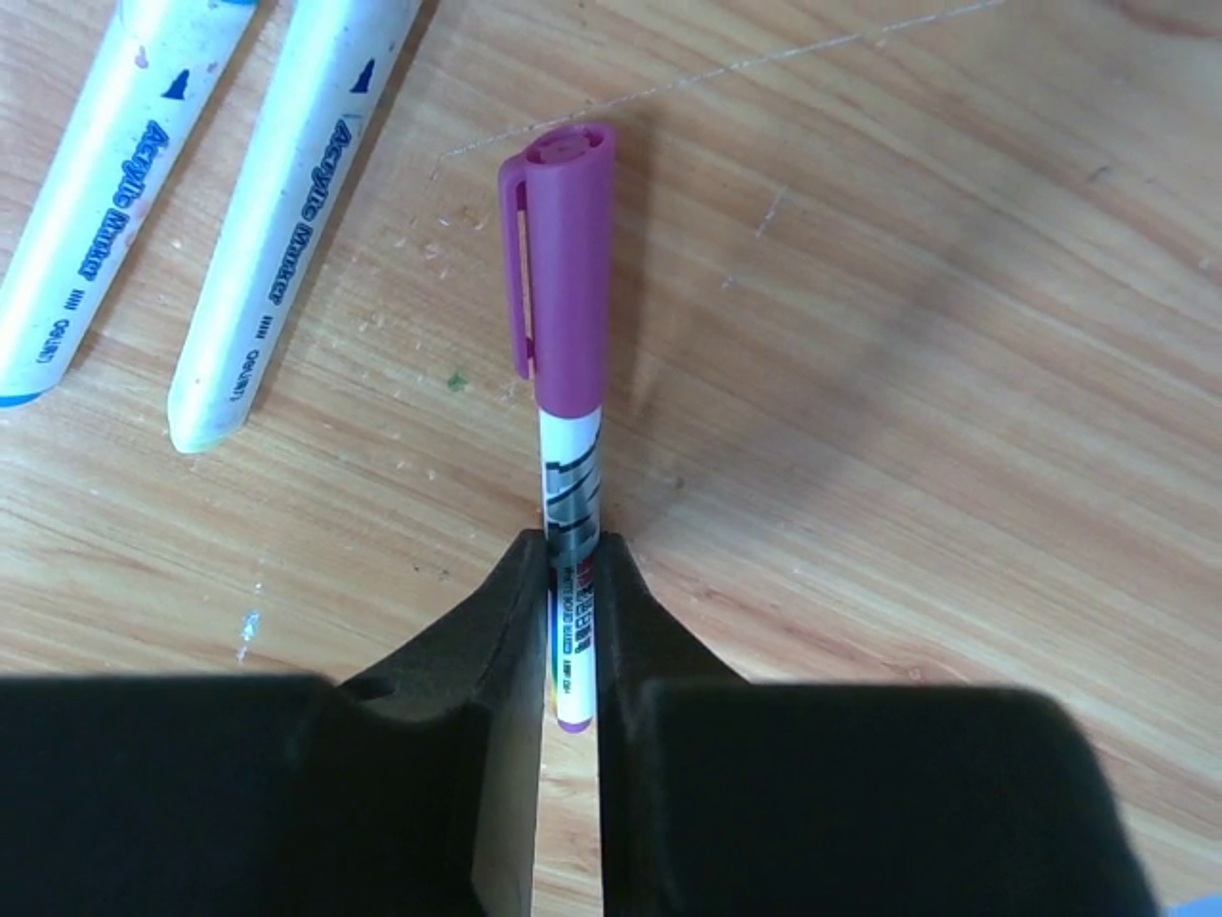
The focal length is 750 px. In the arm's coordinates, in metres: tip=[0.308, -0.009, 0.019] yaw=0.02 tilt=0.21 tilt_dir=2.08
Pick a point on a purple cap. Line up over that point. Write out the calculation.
Purple cap: pixel (562, 180)
Where the gripper would land: (576, 533)
Gap right in the image: about 0.003 m
Gap up in the image: about 0.078 m
Image right, in the arm's axes = (cos(yaw), sin(yaw)) = (cos(0.02), sin(0.02)) = (1.000, 0.020)
Image up, in the arm's axes = (-sin(yaw), cos(yaw)) = (-0.020, 1.000)
Move = gap right * image right + gap up * image up = 0.003 * (1.000, 0.020) + 0.078 * (-0.020, 1.000) = (0.001, 0.078) m
Target = tip + move = (0.308, -0.009) + (0.001, 0.078) = (0.309, 0.069) m
Distance to move = sqrt(0.001^2 + 0.078^2) = 0.078 m
Lined up already (within 0.02 m)? 0.078 >= 0.02, so no
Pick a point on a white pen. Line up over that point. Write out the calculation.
White pen: pixel (340, 42)
Where the gripper would land: (576, 533)
Gap right in the image: about -0.024 m
Gap up in the image: about 0.093 m
Image right, in the arm's axes = (cos(yaw), sin(yaw)) = (cos(0.02), sin(0.02)) = (1.000, 0.020)
Image up, in the arm's axes = (-sin(yaw), cos(yaw)) = (-0.020, 1.000)
Move = gap right * image right + gap up * image up = -0.024 * (1.000, 0.020) + 0.093 * (-0.020, 1.000) = (-0.026, 0.093) m
Target = tip + move = (0.308, -0.009) + (-0.026, 0.093) = (0.282, 0.084) m
Distance to move = sqrt((-0.026)^2 + 0.093^2) = 0.097 m
Lined up already (within 0.02 m)? 0.097 >= 0.02, so no
